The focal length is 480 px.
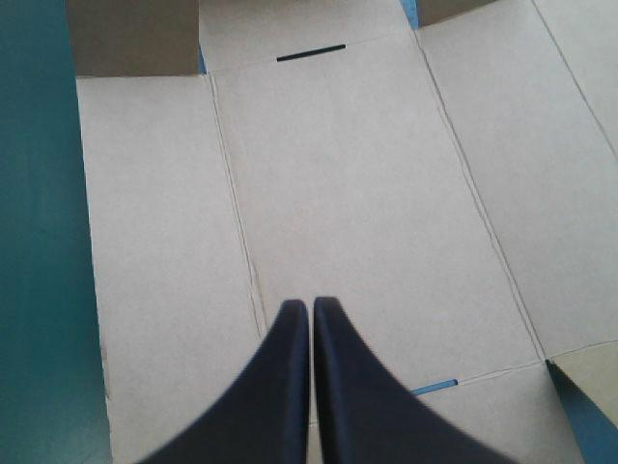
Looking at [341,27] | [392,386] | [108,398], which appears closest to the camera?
[392,386]

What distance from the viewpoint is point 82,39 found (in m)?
0.37

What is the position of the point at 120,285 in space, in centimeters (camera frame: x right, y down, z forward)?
(-13.1, 5.5, 34.1)

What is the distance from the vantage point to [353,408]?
0.07 m

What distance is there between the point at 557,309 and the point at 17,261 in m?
0.38

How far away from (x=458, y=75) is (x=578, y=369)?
23.5 centimetres

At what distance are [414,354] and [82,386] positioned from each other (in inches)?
8.71

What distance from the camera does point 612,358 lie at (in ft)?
0.99

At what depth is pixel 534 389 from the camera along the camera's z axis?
312 mm

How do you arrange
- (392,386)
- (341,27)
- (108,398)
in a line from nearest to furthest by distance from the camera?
1. (392,386)
2. (108,398)
3. (341,27)

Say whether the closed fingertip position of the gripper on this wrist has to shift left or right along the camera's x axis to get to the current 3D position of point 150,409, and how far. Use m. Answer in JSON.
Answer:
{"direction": "left", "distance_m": 0.102}

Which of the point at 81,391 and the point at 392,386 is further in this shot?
the point at 81,391

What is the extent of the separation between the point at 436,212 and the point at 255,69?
0.19 m

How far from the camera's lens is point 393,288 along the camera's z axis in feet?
1.10

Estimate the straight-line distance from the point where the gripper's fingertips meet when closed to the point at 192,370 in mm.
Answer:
228

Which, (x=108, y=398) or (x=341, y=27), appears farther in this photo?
(x=341, y=27)

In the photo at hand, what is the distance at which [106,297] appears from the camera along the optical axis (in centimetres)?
33.8

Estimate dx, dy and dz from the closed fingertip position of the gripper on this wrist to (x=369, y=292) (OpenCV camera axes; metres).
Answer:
(0.043, 0.028, 0.215)

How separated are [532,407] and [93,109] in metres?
0.39

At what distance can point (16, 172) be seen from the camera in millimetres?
375

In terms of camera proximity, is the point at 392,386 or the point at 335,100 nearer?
the point at 392,386

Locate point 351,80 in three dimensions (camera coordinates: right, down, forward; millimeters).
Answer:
(38, -106, 397)

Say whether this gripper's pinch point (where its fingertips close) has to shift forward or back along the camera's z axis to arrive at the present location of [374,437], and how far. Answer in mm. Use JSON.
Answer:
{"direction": "back", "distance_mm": 57}

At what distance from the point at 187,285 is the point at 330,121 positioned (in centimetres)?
16.9

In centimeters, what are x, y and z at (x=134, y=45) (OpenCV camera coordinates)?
(-13.3, -12.7, 37.5)

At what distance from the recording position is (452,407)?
0.31 meters

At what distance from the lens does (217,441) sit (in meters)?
0.06
